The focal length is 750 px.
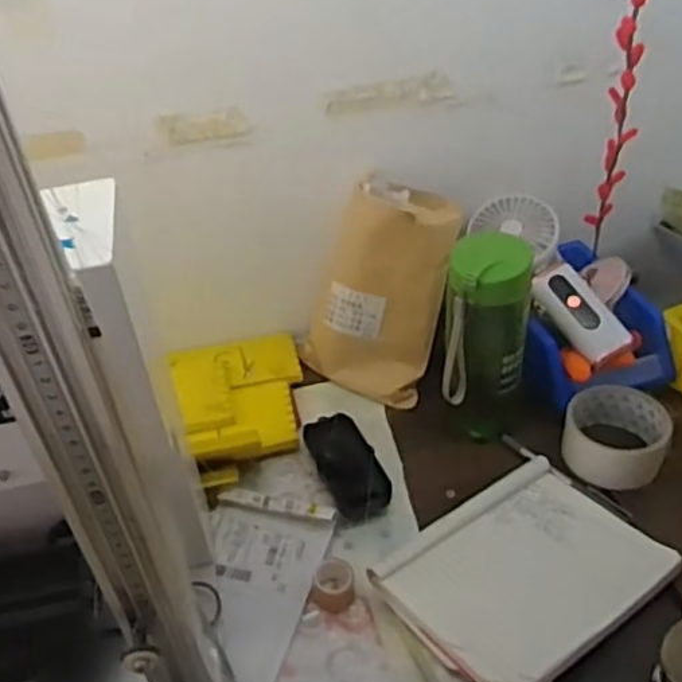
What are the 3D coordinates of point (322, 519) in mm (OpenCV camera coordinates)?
(-16, 154, 651)

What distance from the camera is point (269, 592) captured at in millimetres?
615

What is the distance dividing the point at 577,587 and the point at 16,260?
48.1cm

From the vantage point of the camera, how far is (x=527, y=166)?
0.752 meters

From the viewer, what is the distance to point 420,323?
738 mm

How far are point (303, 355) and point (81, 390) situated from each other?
489mm

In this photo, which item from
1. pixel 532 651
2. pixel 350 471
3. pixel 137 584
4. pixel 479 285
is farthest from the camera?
pixel 350 471

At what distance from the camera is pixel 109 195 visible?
1.449 ft

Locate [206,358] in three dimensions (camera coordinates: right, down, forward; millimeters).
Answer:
(-147, 19, 814)

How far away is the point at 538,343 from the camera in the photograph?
724mm

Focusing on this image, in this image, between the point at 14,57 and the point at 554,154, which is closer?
the point at 14,57

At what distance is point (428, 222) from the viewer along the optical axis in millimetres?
689

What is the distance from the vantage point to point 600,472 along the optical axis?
2.202 ft

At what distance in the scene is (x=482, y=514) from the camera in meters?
0.640

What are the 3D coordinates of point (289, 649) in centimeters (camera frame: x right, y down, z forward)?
(-4.0, 23.9, 58.6)

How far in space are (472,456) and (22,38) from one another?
53.6 cm

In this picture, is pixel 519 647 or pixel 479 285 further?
pixel 479 285

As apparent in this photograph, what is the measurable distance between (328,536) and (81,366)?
0.375 metres

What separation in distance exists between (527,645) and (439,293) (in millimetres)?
309

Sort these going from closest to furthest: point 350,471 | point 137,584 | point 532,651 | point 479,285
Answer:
point 137,584 → point 532,651 → point 479,285 → point 350,471

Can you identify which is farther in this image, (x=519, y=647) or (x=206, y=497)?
(x=206, y=497)

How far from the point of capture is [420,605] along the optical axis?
57.6 centimetres

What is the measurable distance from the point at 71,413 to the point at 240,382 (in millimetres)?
442
